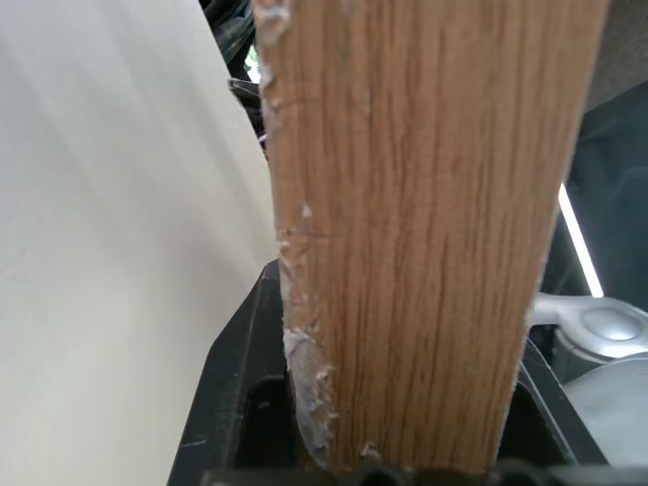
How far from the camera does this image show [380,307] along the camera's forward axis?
2.48 inches

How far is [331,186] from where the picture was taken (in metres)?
0.060

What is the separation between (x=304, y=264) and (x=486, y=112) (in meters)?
0.035

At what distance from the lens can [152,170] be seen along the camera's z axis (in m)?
0.226

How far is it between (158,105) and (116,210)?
110mm

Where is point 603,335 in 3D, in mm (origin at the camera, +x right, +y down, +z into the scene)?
(229, 75, 322)

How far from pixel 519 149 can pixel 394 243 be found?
0.023 m

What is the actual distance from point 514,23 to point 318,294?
4.7cm

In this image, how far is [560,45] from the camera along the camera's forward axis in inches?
2.06

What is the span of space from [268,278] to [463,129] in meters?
0.049

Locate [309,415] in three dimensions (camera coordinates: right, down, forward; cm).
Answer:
(-0.2, 2.6, 6.1)

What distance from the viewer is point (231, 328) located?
0.072m

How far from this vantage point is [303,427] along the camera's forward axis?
0.062m

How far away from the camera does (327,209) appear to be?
0.201 ft

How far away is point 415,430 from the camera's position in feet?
0.203

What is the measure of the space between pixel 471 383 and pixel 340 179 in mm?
36

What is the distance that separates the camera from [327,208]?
6.1 cm

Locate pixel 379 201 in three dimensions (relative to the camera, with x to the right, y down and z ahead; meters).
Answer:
(0.008, -0.006, 0.061)
